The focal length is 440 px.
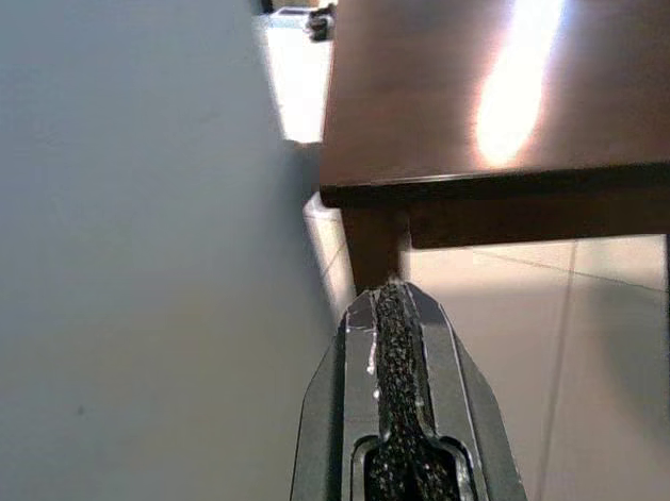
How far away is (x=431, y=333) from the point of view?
79mm

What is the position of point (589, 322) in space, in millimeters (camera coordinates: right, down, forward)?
(537, 153, 907)

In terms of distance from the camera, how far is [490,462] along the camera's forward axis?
6.2cm

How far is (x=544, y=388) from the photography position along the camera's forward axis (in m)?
0.84

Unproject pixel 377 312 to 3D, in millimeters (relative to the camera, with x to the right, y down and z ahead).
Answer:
(8, 13, 87)

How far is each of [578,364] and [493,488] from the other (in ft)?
3.10

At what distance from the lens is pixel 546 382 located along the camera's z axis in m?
0.85

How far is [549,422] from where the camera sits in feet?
2.63

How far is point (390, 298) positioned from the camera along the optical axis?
0.09 meters

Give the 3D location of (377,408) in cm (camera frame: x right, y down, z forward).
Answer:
(0.7, 2.5, 6.9)

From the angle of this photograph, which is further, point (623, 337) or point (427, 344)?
point (623, 337)

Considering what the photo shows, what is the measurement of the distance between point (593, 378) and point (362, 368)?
94.1 cm

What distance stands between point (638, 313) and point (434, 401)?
1042 millimetres

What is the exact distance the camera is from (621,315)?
0.90 m

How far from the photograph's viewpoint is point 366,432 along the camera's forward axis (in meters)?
0.07

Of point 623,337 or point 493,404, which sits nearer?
point 493,404

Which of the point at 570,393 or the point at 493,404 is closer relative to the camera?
the point at 493,404

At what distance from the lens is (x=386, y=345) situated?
0.08 m
